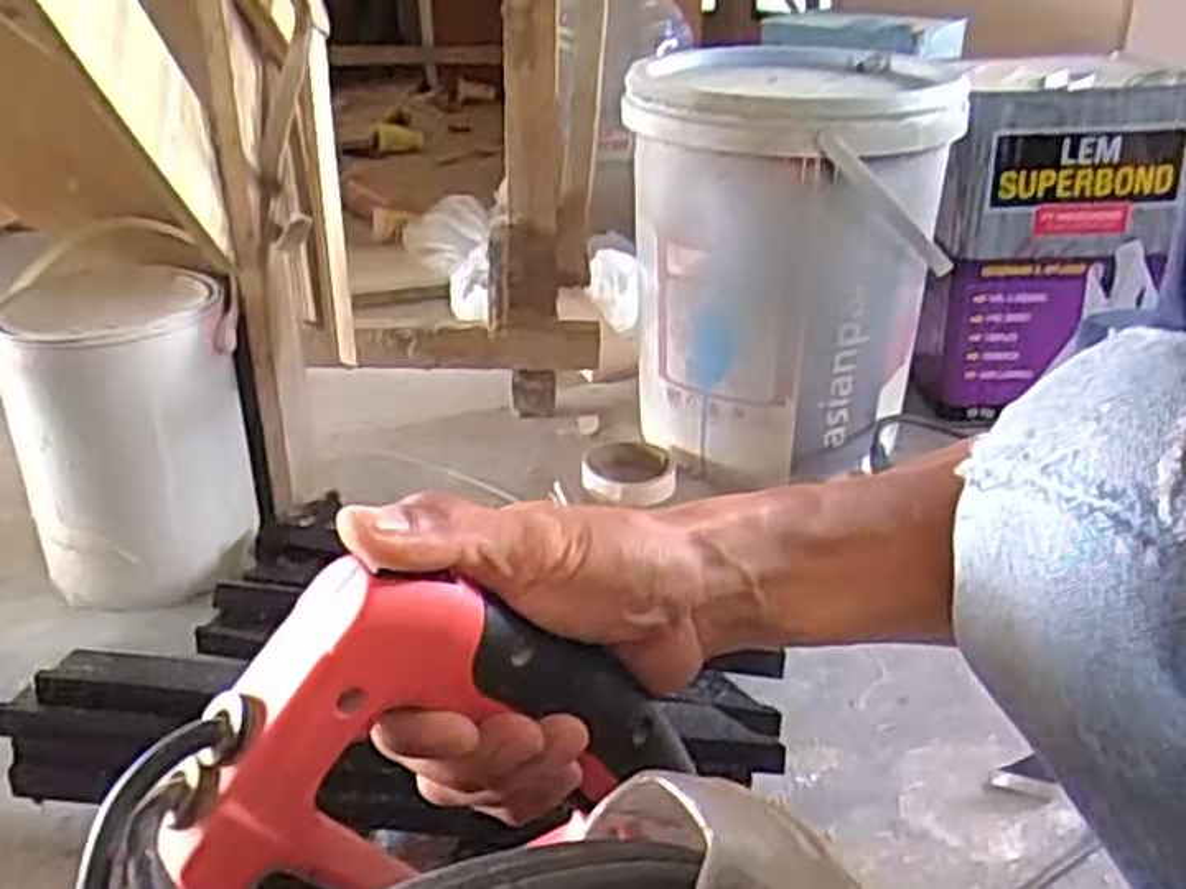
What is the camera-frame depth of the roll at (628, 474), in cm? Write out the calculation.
Edges: (580, 474), (676, 474)
Actual size across the line of sight ≈ 9.3 cm
Size in pixels = 676 − 580 = 96 px
Focal length ≈ 1110 px
Depth = focal length × actual size ÷ size in pixels = 1110 × 9.3 ÷ 96 = 107.5 cm
